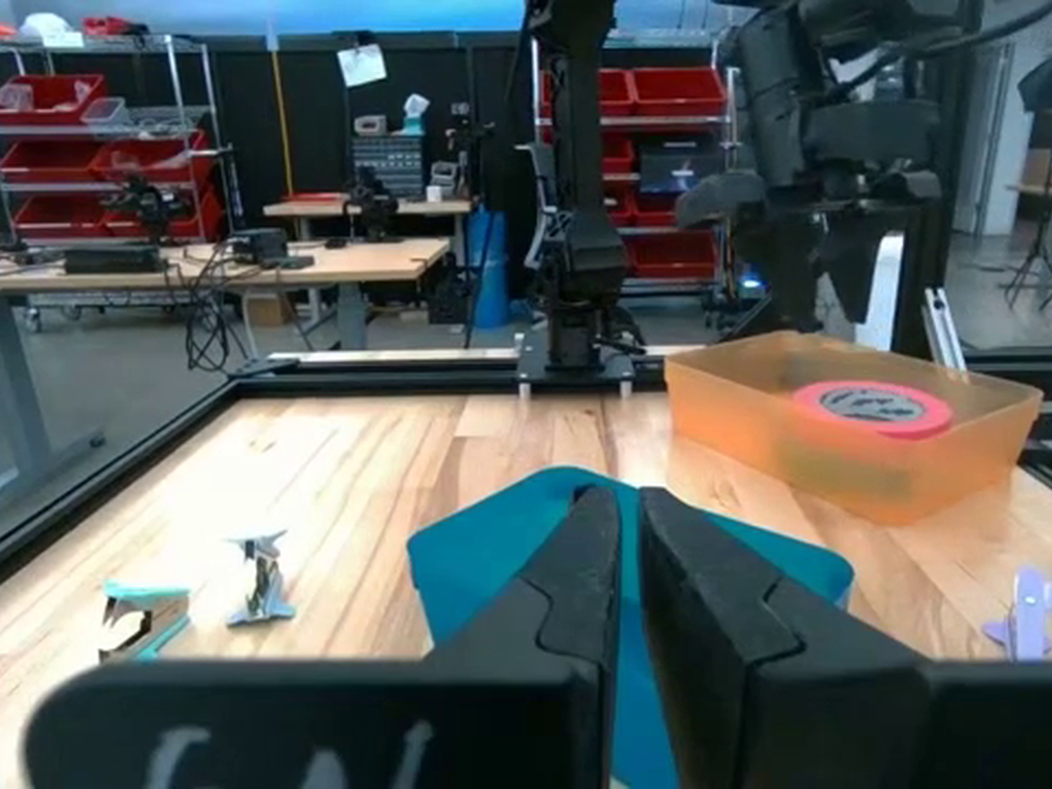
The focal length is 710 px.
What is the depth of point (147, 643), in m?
0.378
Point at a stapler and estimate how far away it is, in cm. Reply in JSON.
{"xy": [145, 610], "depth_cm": 40.5}
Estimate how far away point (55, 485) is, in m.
2.545
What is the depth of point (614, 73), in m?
4.040
